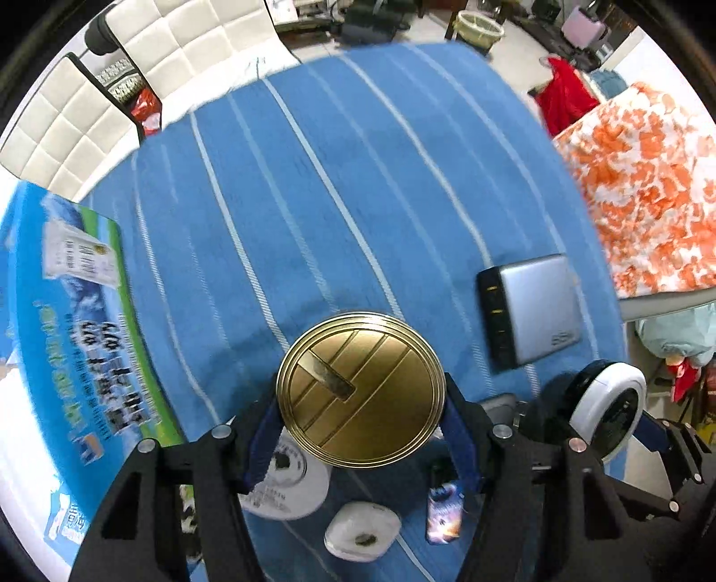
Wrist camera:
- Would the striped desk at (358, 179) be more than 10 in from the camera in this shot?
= no
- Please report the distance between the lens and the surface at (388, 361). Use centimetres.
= 9.7
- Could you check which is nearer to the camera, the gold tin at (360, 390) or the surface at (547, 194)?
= gold tin at (360, 390)
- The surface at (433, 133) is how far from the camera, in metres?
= 0.161
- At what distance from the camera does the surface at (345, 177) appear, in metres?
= 0.159
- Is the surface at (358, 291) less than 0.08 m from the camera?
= no
